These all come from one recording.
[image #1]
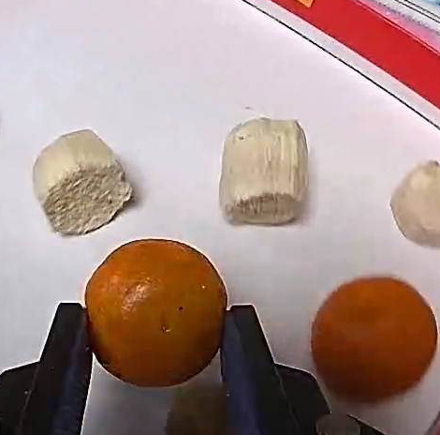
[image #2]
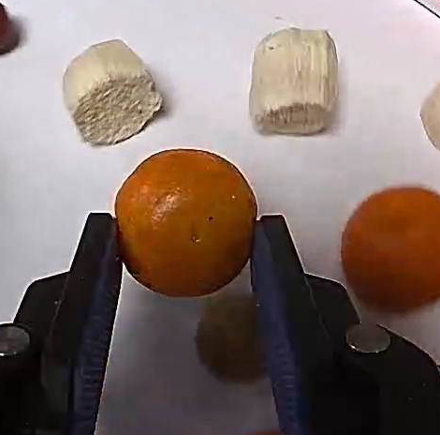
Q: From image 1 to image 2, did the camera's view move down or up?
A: Down.
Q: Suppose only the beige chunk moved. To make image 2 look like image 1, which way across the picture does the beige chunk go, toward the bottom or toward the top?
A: Toward the bottom.
